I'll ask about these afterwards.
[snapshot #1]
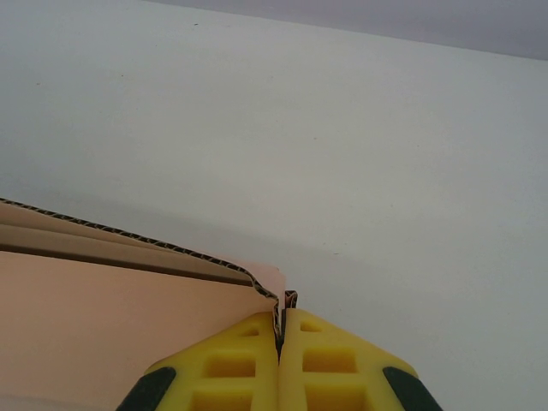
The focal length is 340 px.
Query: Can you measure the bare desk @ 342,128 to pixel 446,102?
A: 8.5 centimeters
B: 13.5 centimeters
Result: B
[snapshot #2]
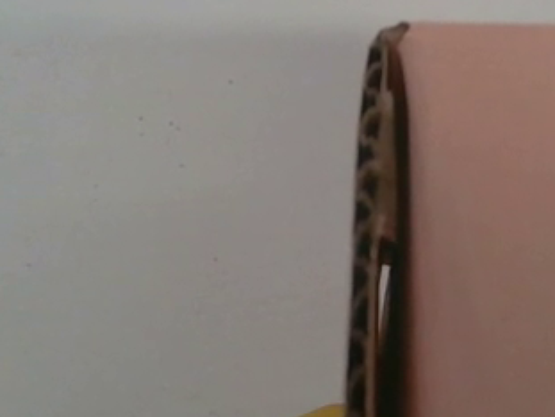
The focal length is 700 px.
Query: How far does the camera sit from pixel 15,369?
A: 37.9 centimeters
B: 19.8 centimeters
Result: B
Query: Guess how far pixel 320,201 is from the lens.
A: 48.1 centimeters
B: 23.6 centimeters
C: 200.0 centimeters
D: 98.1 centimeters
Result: B
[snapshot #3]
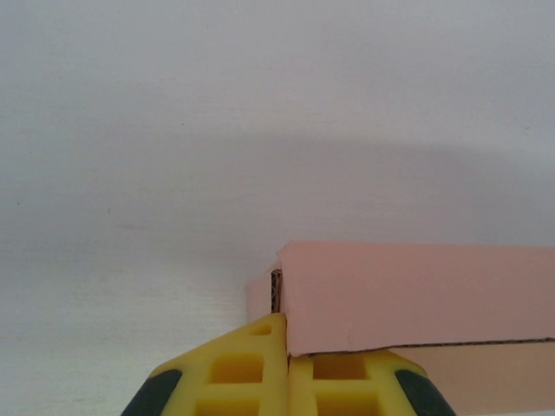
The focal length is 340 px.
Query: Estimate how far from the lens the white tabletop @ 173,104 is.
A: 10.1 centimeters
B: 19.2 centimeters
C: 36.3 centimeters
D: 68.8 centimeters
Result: B
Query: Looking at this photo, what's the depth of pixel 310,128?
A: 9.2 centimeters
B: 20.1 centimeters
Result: B
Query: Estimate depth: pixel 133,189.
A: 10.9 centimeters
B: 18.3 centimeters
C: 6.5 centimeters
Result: B
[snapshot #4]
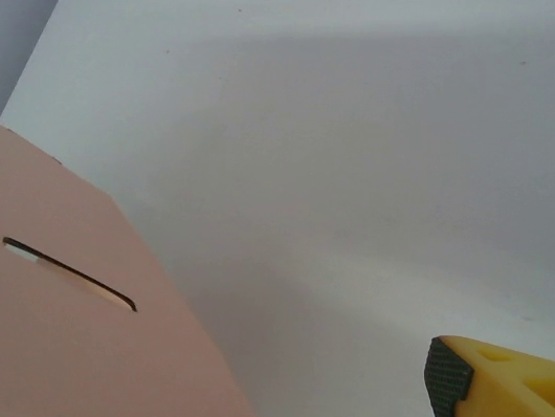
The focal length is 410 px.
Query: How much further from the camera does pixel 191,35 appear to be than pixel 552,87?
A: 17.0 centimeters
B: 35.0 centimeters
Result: A
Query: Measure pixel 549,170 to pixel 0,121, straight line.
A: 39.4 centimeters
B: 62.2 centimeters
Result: B
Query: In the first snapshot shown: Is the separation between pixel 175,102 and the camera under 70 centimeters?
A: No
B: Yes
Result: B
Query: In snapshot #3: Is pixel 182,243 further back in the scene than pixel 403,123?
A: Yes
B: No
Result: B
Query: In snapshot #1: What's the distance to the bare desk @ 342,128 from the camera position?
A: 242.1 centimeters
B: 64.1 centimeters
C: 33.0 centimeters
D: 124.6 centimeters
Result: C
